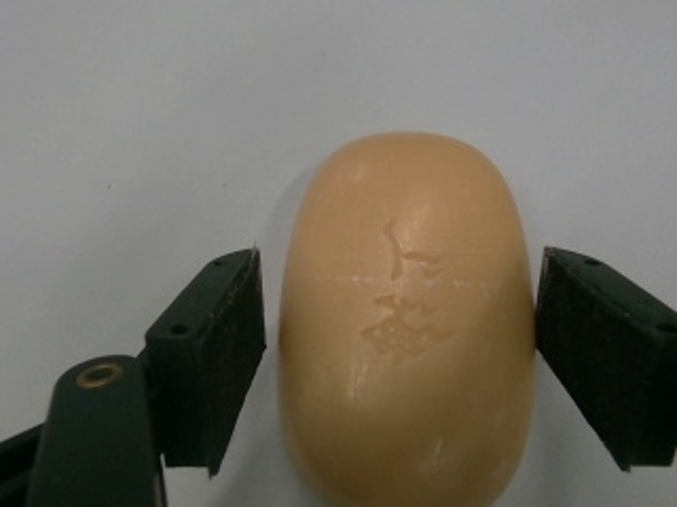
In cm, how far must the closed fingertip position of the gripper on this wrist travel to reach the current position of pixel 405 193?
3.0

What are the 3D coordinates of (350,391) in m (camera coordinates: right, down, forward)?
(0.002, 0.024, 0.080)

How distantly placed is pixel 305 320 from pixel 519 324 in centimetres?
4.1

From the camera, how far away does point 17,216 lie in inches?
5.60

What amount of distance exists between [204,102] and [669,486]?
6.43 inches

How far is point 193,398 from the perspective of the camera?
0.223 ft

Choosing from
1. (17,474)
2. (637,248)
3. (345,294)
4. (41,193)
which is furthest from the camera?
(41,193)

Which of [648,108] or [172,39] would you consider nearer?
[648,108]

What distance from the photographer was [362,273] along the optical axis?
8.6 centimetres

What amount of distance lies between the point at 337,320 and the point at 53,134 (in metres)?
0.125

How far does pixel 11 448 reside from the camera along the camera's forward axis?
0.203 feet

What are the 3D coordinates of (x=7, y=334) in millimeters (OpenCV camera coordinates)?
(-92, 23, 130)

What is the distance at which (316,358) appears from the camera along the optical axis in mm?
83

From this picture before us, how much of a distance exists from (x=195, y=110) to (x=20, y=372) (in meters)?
0.091

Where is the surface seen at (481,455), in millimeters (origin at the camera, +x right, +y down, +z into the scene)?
(25, 35, 78)

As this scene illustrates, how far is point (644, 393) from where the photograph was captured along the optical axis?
0.065 metres

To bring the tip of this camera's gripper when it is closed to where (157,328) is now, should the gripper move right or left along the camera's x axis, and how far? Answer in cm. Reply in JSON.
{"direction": "left", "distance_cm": 4.0}

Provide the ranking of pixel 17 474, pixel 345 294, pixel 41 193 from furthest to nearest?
pixel 41 193 > pixel 345 294 > pixel 17 474

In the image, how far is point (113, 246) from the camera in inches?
5.34

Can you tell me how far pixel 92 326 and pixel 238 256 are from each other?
2.42 inches

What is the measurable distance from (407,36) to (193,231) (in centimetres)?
9.4

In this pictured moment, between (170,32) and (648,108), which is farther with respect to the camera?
(170,32)

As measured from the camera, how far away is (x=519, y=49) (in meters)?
0.146

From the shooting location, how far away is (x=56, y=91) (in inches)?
6.19

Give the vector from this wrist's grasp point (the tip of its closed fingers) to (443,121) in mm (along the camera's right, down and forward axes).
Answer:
(19, -48, 26)

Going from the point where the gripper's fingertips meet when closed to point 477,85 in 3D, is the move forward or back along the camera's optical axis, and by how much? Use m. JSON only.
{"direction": "forward", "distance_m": 0.030}

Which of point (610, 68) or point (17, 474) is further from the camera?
point (610, 68)
